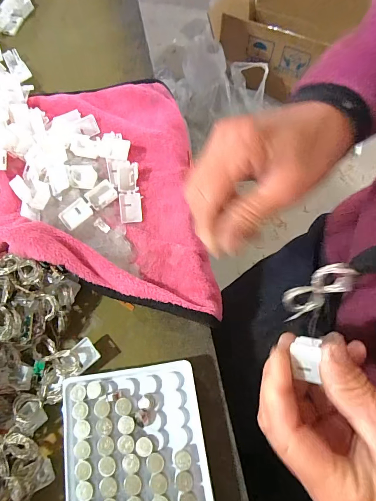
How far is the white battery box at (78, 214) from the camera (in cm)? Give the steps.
Endpoints: (63, 225), (89, 203)
True size ≈ 3.0 cm
Size in pixels = sqrt((89 - 63)^2 + (225 - 203)^2) = 34 px
Focal length ≈ 320 px
Depth = focal length * true size / size in pixels = 320 * 3.0 / 34 = 28.2 cm
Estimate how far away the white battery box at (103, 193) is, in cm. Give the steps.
Endpoints: (90, 205), (114, 187)
True size ≈ 2.8 cm
Size in pixels = sqrt((114 - 90)^2 + (205 - 187)^2) = 30 px
Depth = focal length * true size / size in pixels = 320 * 2.8 / 30 = 29.9 cm
